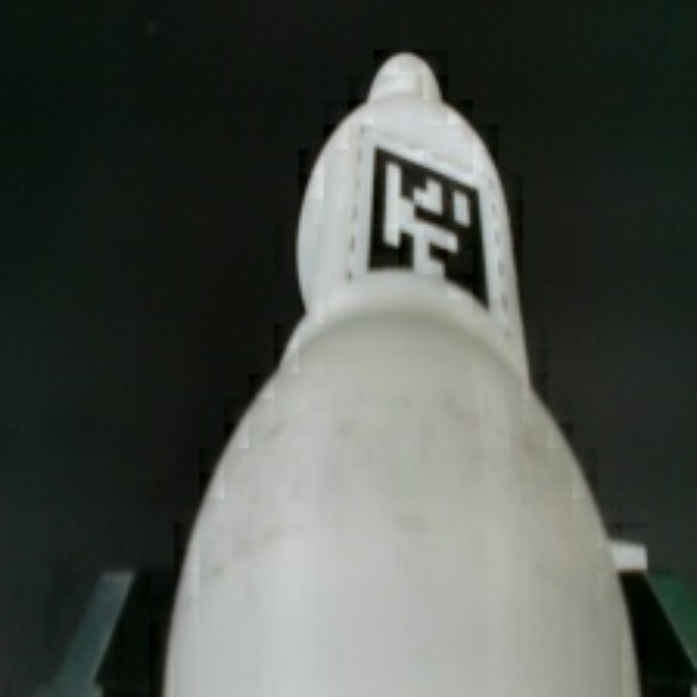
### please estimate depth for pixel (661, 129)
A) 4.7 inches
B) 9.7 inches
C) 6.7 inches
B)

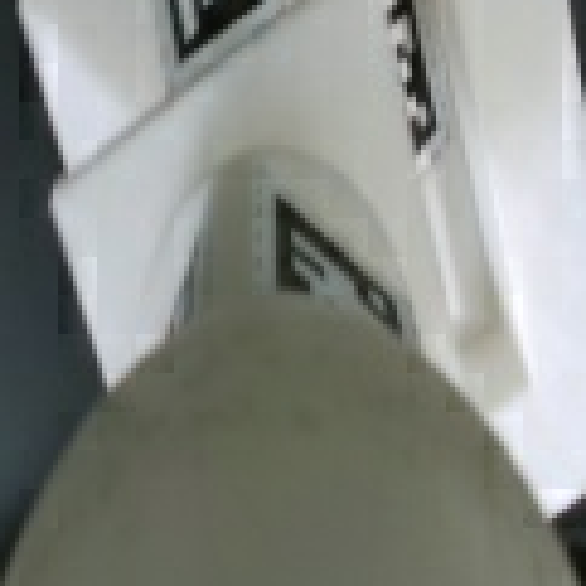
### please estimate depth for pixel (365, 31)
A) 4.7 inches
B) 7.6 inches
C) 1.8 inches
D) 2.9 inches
A)

